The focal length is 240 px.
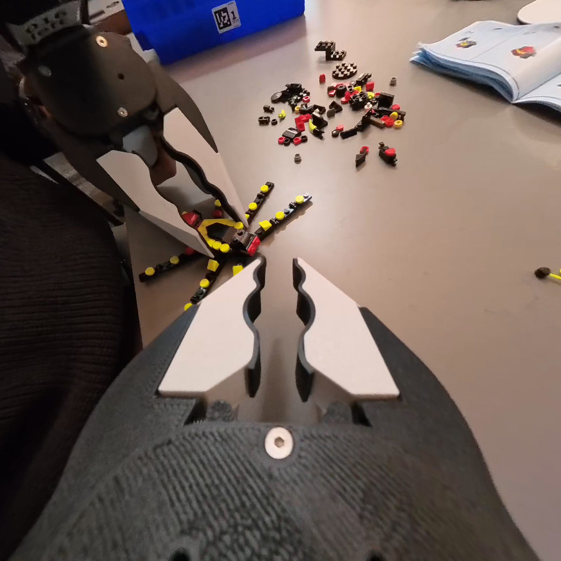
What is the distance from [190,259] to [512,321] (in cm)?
25.0

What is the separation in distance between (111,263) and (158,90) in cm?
15.2

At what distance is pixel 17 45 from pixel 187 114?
3.76 inches

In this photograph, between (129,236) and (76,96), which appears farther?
(129,236)

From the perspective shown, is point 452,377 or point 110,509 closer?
point 110,509

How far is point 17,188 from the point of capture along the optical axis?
0.707 feet

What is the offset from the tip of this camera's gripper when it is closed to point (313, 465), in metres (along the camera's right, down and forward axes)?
(0.006, 0.051, -0.106)

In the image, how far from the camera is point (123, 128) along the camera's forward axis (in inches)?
6.63

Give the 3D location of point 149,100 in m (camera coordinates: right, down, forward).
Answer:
(-0.093, -0.128, 0.168)

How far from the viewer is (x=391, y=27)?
1.093 feet

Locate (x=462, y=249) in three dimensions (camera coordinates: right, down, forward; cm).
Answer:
(13.8, -2.3, 17.8)

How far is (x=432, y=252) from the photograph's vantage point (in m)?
0.182

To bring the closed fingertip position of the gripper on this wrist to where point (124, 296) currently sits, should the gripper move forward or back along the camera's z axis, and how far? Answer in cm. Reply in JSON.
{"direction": "forward", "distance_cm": 7.5}

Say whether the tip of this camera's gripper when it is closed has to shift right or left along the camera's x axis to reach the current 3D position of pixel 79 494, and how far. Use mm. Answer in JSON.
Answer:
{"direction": "left", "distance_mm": 39}

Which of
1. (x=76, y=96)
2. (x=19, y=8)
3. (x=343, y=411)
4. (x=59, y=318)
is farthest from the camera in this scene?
(x=59, y=318)

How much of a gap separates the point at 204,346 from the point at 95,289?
0.188 m

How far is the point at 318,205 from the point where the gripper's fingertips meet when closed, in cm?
9.8

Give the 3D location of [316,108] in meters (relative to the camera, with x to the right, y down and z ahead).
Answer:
(0.043, -0.207, 0.282)

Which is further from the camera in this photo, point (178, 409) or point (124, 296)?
point (124, 296)

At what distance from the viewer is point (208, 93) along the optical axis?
355 millimetres

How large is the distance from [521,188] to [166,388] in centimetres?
27.7

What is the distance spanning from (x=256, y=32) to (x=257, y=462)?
0.599 meters

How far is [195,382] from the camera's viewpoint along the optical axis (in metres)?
0.066

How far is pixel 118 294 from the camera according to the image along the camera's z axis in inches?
8.33

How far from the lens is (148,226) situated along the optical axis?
0.844 feet

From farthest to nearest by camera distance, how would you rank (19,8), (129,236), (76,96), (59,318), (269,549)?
1. (129,236)
2. (59,318)
3. (76,96)
4. (19,8)
5. (269,549)

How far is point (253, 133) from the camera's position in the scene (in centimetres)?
29.2
